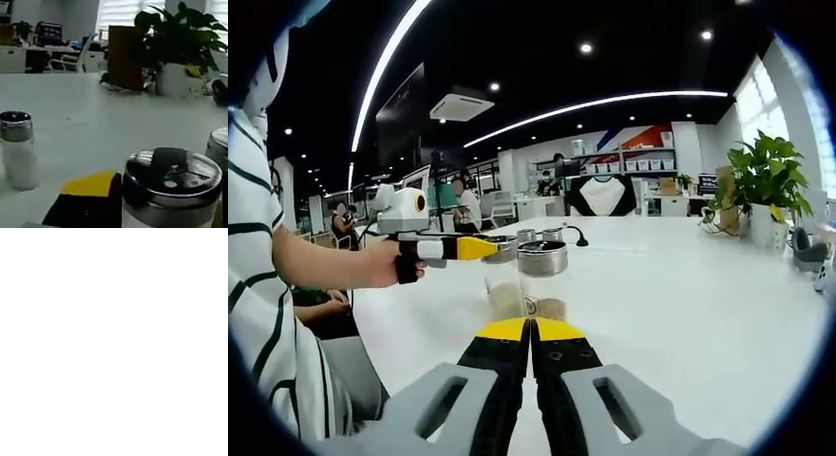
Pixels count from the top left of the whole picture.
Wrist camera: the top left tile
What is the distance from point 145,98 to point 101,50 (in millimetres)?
2808

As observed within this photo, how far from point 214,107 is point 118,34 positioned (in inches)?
19.17

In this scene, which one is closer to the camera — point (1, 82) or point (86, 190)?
point (86, 190)

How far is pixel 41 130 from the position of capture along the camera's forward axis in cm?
44.8

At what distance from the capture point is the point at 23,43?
8.808 feet

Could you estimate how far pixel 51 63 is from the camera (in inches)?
95.11

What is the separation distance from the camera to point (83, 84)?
36.56 inches

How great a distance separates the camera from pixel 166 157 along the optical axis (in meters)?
0.127

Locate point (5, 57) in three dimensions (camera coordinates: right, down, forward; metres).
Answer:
(-1.320, -0.592, 2.472)

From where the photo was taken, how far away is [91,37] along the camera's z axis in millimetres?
2556

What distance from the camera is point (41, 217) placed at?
22.5cm

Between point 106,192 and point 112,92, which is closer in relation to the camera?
point 106,192

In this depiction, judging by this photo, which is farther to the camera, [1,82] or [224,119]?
[1,82]

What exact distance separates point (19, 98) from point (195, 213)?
622mm

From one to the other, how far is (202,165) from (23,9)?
5.154 metres

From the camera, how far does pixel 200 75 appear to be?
30.97 inches

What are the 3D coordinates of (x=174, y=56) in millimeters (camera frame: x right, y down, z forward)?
(220, -213, 809)
